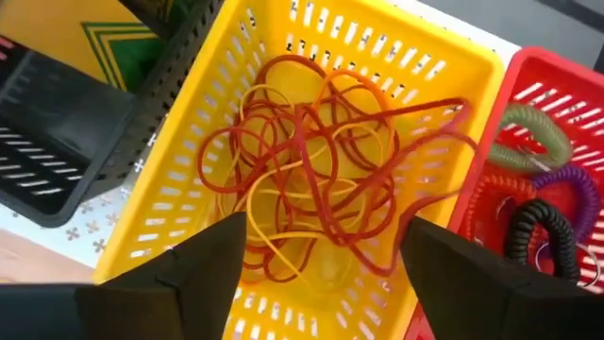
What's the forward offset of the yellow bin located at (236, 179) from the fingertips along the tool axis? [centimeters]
around 5.2 cm
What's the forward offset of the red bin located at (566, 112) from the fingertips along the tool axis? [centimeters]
around 4.7 cm
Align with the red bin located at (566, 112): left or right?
right
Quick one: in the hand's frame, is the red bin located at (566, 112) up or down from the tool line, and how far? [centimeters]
up by 3.2 cm
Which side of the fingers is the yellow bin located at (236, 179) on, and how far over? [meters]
left by 0.043 m
